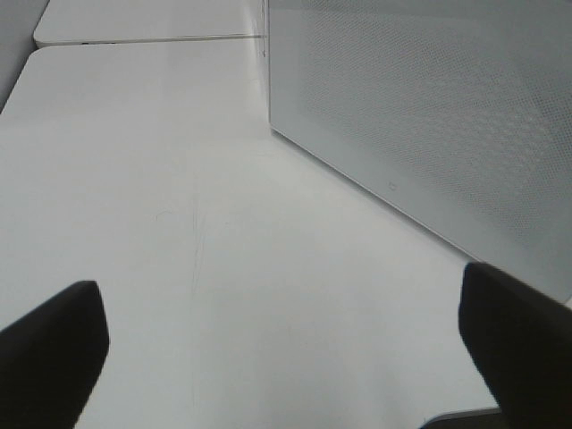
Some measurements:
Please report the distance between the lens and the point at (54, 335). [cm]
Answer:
9.6 cm
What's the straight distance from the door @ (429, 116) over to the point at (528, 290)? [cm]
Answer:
28.7 cm
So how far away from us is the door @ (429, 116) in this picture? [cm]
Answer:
36.7 cm
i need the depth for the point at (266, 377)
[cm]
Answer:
35.7 cm
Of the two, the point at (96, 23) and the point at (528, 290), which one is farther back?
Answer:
the point at (96, 23)
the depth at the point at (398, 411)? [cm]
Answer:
34.2 cm
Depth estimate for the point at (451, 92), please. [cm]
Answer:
34.0 cm
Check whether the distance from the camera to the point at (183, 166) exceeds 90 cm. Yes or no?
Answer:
no
